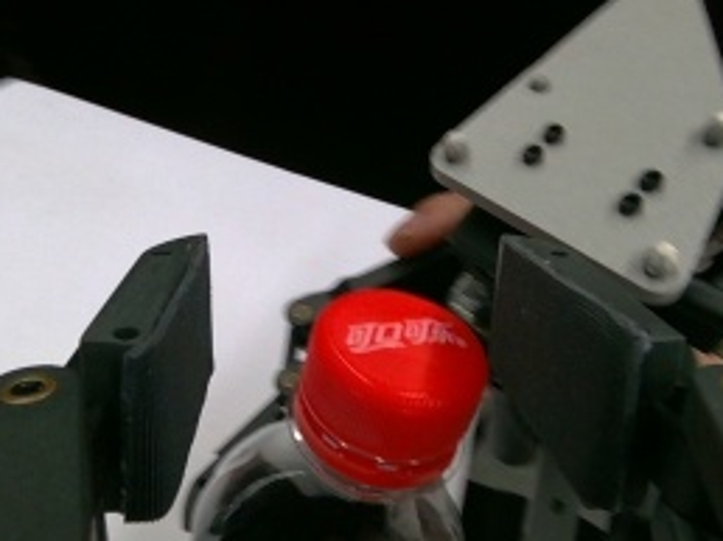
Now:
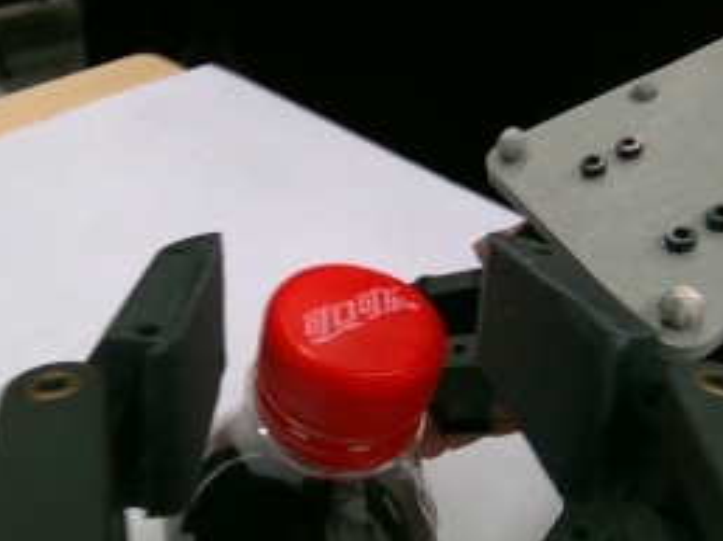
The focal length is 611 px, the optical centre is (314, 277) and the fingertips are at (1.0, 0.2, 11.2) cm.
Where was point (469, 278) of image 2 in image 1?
[389, 273]
